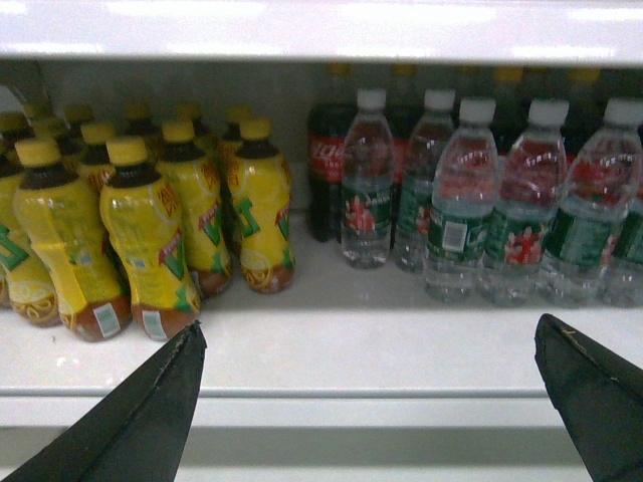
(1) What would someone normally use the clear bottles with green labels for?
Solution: They are normally used to hold water for drinking.
(2) When you look at this picture and think about how far things are from the camera, which would you say is nearer, the yellow bottles at pixel <152, 231> or point <280, 238>? Tell me briefly.
Solution: Closer: the yellow bottles at pixel <152, 231>
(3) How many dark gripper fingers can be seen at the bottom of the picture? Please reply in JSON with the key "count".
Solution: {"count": 2}
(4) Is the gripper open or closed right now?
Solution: The gripper is open, with its two fingers spread wide apart.
(5) Distance of point <523, 220> from the lens (m)? Answer in a sentence.
Solution: That's 0.400m.
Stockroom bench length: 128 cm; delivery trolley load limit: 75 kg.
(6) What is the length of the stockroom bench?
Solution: The stockroom bench is 128 cm long.
